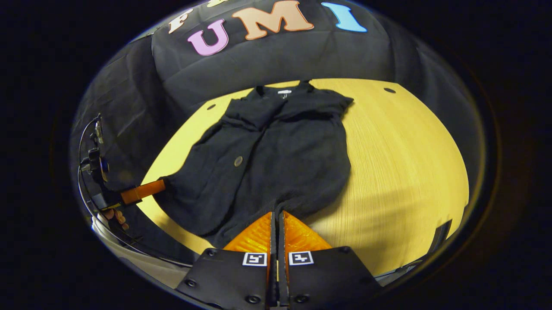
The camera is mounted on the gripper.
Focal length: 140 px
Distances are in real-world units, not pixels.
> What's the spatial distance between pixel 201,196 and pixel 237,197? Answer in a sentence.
Between pixel 201,196 and pixel 237,197, the distance is 8.1 cm.
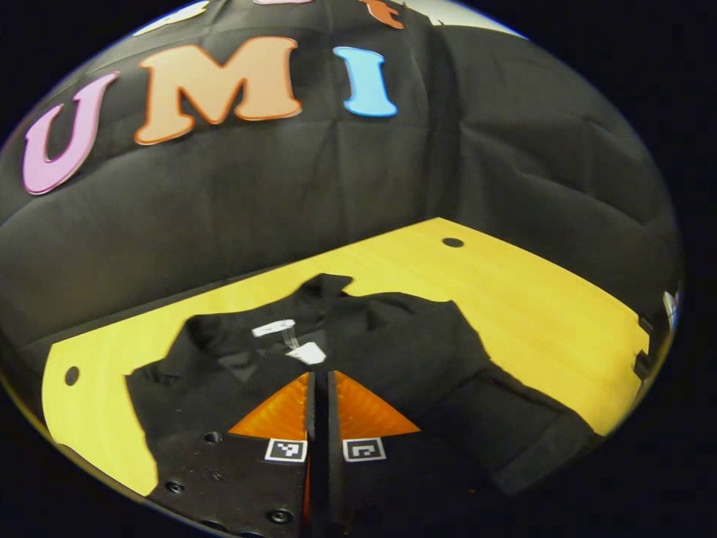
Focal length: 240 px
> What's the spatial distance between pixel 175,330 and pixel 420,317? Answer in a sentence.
Between pixel 175,330 and pixel 420,317, the distance is 35.8 cm.
